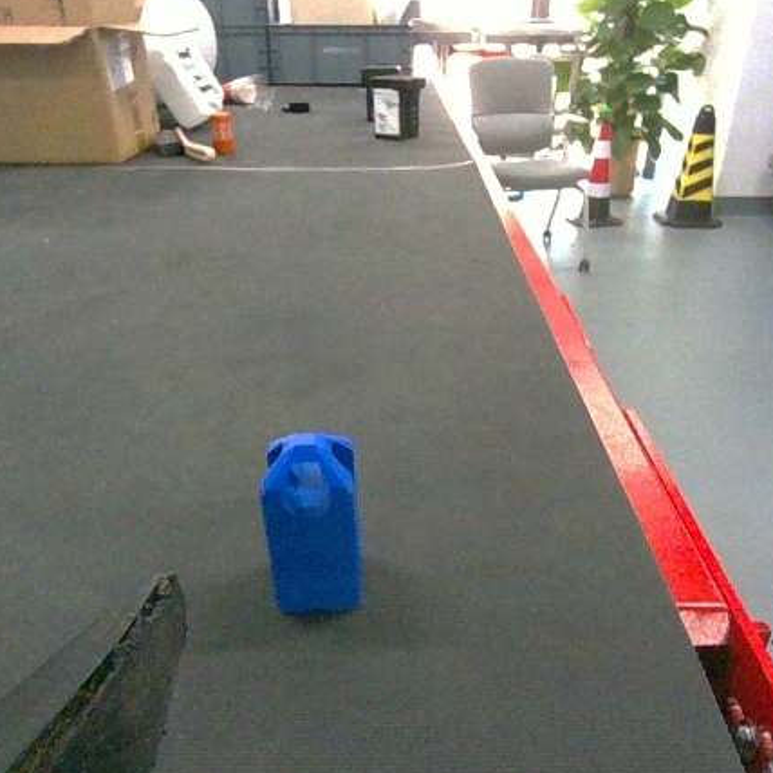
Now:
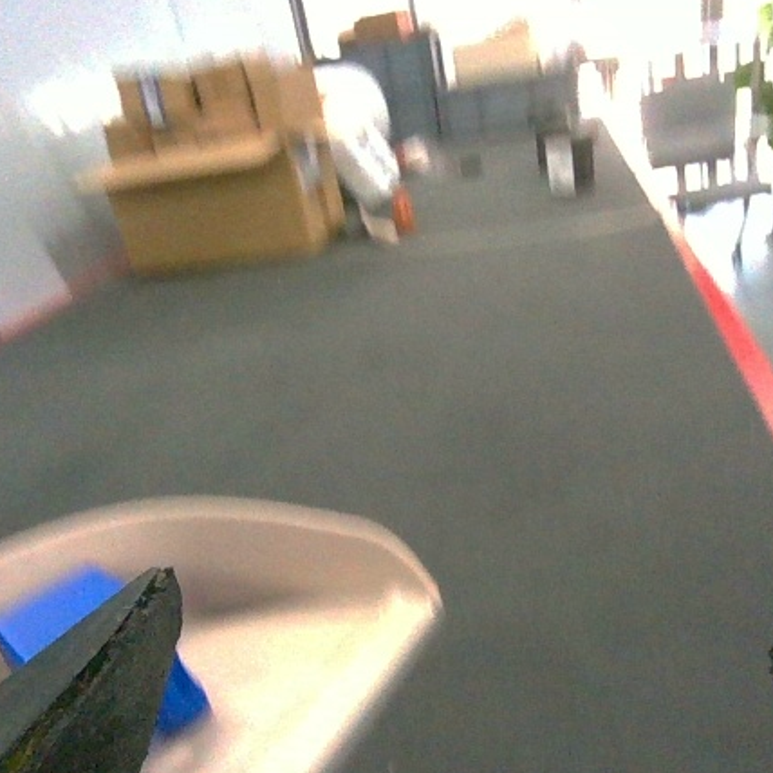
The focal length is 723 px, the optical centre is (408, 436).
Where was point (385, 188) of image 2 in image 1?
[205, 109]
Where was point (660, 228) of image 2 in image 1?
[475, 174]
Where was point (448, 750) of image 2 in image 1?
[220, 584]
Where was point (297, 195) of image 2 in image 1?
[103, 93]
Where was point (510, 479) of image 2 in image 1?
[308, 365]
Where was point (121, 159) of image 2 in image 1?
out of view
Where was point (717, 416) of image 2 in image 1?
[509, 324]
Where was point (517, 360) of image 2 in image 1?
[326, 269]
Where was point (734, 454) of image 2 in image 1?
[519, 353]
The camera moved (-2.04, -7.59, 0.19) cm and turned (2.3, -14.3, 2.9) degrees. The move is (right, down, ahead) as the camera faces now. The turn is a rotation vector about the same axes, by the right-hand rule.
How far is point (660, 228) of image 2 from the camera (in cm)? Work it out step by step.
Match in image 1: (475, 174)
Lens distortion: small
Corrected for the turn = (475, 174) rotated by (-2.3, 14.3, -2.9) degrees = (649, 186)
Shift in y = 186 - 228 = -42 px
Pixels from centre = 186 - 436 = -250 px
Depth = (focal length * move down - pixels from centre * move ahead) / shift = (723 * (-7.59) - (-250) * 0.19) / (-42) = (-5487.57 - (-47.5)) / (-42) = -5440.07 / (-42) = 129.5 cm
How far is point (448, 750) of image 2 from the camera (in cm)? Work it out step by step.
Match in image 1: (220, 584)
Lens distortion: small
Corrected for the turn = (220, 584) rotated by (-2.3, 14.3, -2.9) degrees = (412, 614)
Shift in y = 614 - 750 = -136 px
Pixels from centre = 614 - 436 = 178 px
Depth = (focal length * move down - pixels from centre * move ahead) / shift = (723 * (-7.59) - 178 * 0.19) / (-136) = (-5487.57 - 33.82) / (-136) = -5521.39 / (-136) = 40.6 cm
